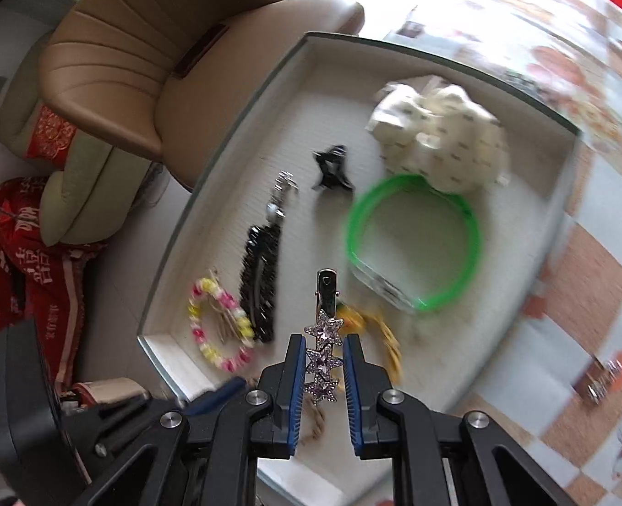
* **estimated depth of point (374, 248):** 16.5 cm
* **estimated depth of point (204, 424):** 6.9 cm
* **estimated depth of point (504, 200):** 13.7 cm
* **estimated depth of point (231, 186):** 21.3 cm
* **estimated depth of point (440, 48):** 16.7 cm
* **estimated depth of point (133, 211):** 123.2 cm
